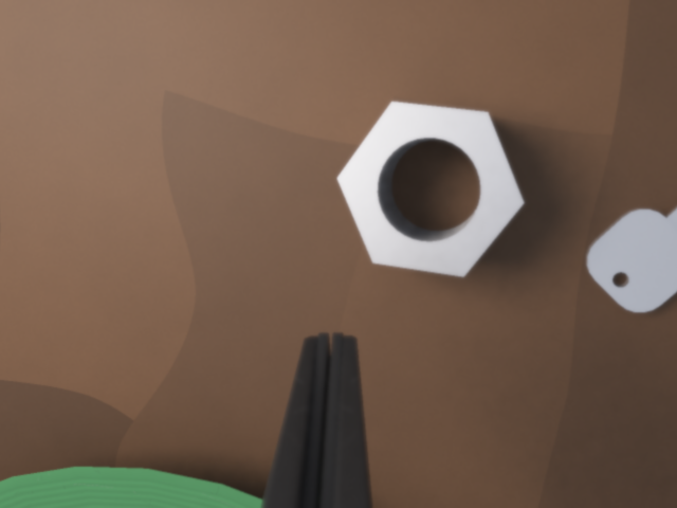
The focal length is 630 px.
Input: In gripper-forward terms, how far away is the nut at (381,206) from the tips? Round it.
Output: 4 cm
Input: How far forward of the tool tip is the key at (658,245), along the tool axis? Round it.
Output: 3 cm
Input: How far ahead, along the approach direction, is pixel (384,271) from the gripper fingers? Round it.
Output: 4 cm
